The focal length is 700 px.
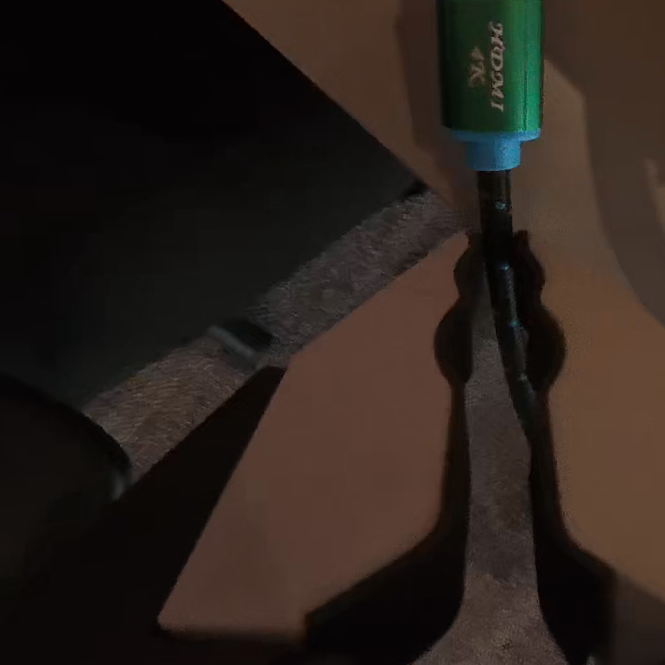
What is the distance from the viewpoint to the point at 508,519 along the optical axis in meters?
1.027

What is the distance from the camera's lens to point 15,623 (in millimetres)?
74

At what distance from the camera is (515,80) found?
11.9 cm

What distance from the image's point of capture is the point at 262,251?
0.340m

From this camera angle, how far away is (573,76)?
14.0cm

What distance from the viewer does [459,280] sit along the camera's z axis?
11.5 centimetres

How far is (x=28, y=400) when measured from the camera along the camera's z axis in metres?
0.258

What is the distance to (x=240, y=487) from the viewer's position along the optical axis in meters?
0.083

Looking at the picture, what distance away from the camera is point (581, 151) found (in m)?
0.144
